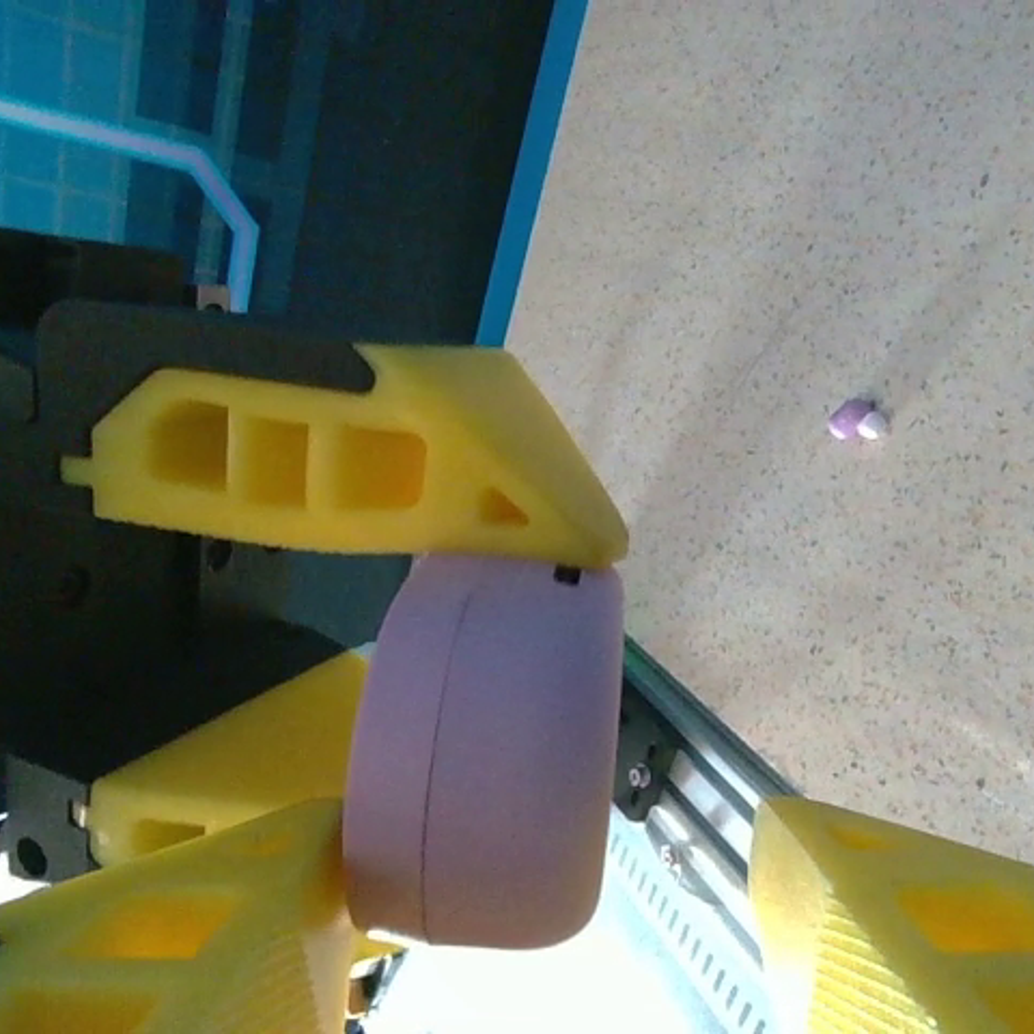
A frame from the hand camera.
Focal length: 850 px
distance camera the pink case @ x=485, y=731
Approx. 0.08 metres
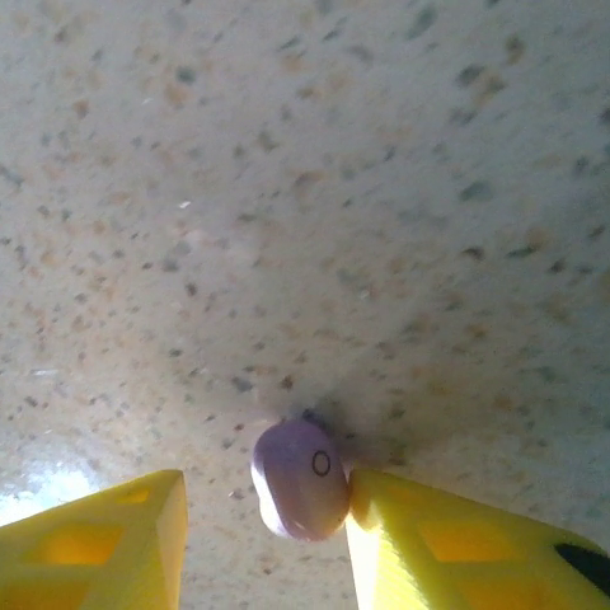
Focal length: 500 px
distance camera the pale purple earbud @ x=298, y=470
Approx. 0.08 metres
